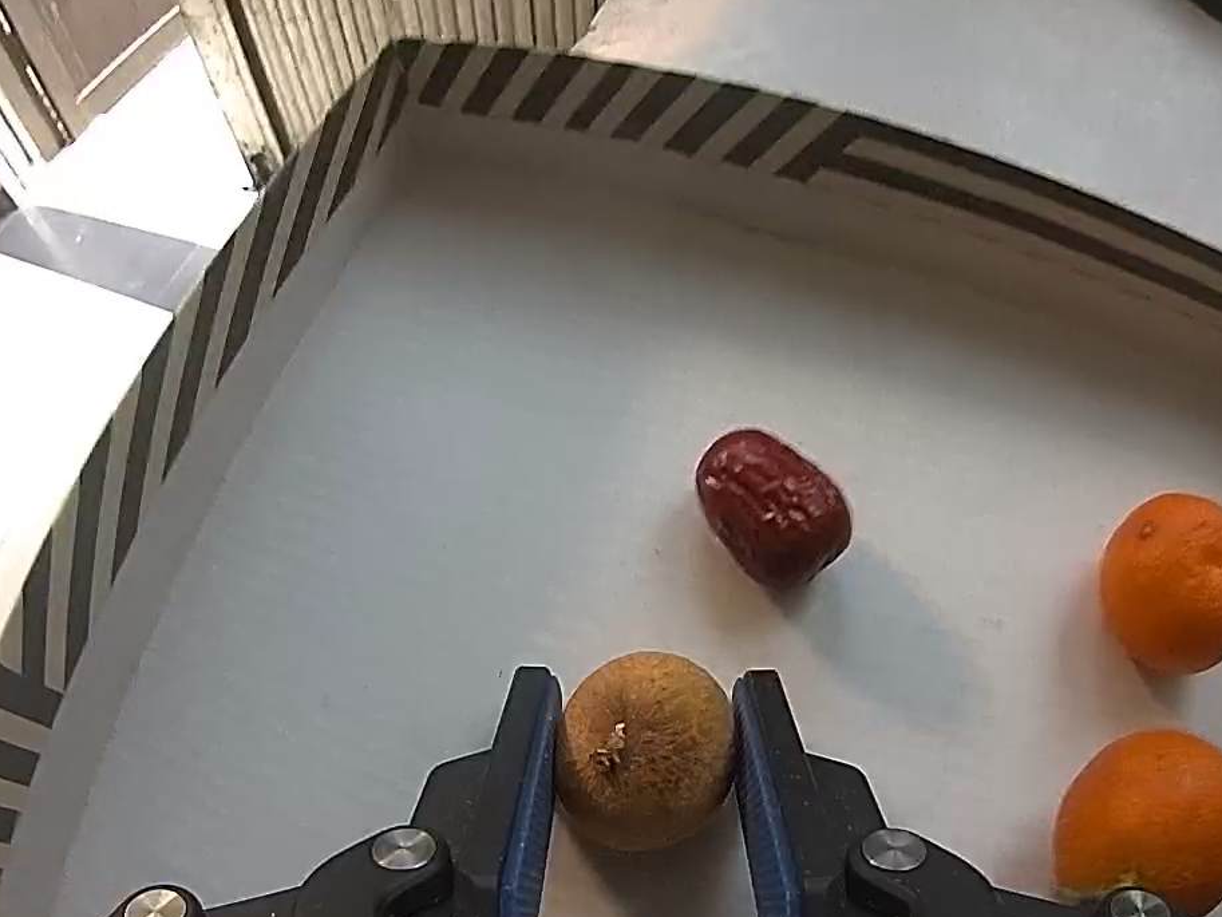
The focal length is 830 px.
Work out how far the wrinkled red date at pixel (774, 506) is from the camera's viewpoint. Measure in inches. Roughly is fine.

Approximately 5 in.

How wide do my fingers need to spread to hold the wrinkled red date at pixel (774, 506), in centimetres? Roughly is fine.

About 3 cm.

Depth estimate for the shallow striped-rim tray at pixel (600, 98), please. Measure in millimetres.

That's 155 mm.

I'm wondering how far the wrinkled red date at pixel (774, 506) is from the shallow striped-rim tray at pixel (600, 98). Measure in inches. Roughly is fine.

Around 4 in, point to point.

